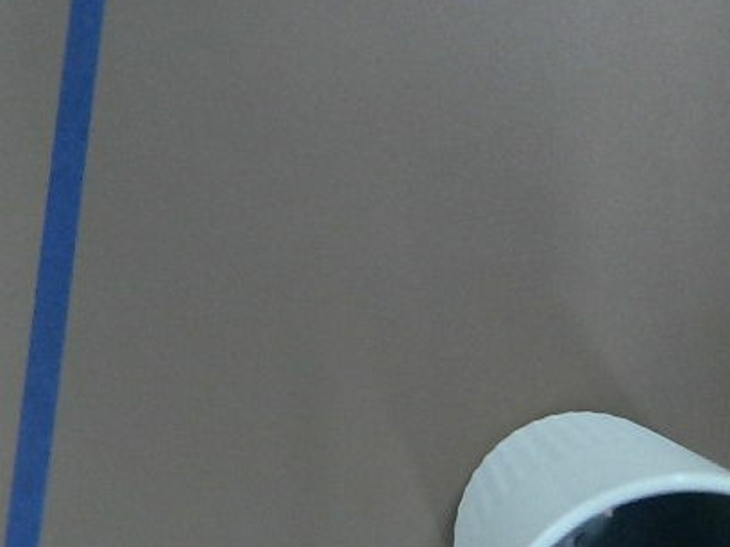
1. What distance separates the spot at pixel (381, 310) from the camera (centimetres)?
Looks like 24.8 centimetres.
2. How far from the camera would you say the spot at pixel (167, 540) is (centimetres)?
It's 25.1 centimetres away.
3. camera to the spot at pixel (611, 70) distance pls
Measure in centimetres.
Approximately 24.6 centimetres.
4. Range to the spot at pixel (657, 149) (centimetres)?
Estimated at 24.5 centimetres.
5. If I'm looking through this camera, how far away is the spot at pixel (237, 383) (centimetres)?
25.0 centimetres, roughly.
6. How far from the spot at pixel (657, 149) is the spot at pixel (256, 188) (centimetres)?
They're about 12.2 centimetres apart.
